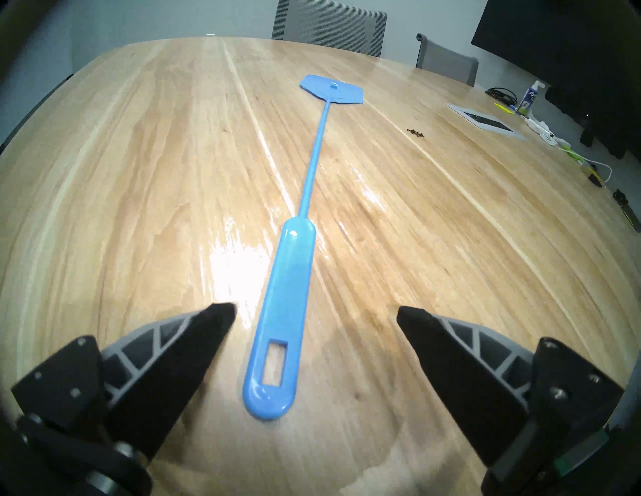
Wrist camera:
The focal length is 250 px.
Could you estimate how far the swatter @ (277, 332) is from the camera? Roughly 4.4in.
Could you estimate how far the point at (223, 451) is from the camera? Roughly 3.1in.
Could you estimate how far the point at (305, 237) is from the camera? Roughly 6.0in.
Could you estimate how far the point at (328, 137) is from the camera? Roughly 10.2in.
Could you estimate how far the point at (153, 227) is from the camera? Roughly 5.5in.
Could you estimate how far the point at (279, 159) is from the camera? Roughly 8.4in.
